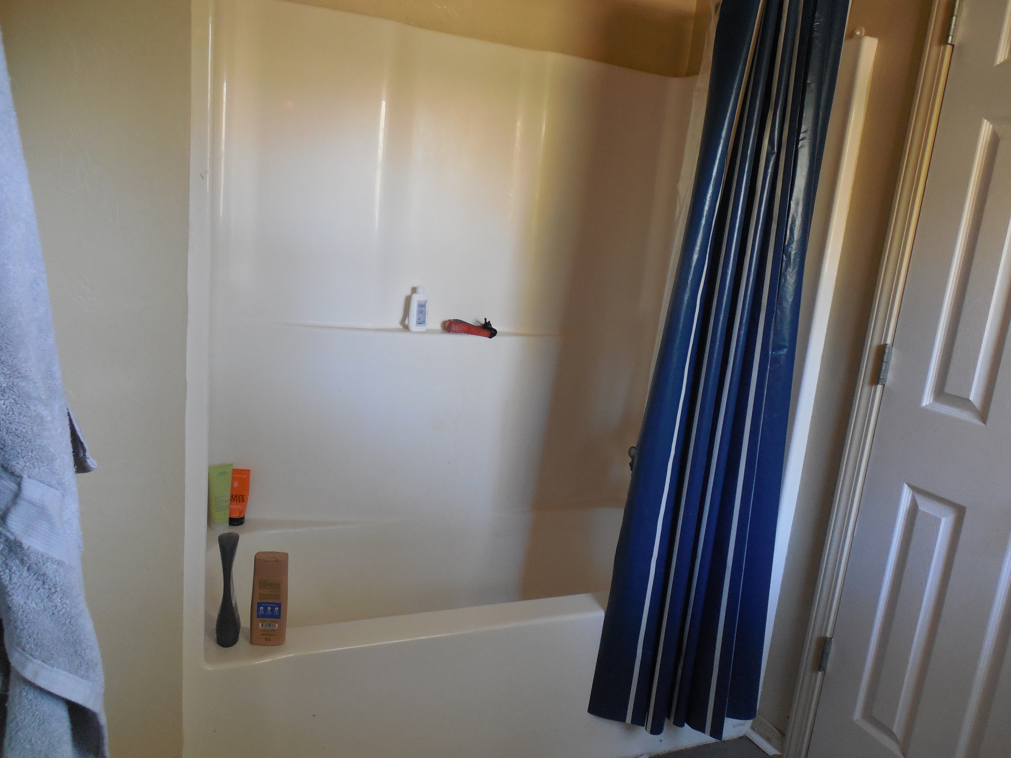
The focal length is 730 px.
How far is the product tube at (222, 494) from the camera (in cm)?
205.5
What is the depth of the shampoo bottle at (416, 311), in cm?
213.2
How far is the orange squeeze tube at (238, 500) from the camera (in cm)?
209.3
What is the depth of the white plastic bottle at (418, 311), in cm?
213.2
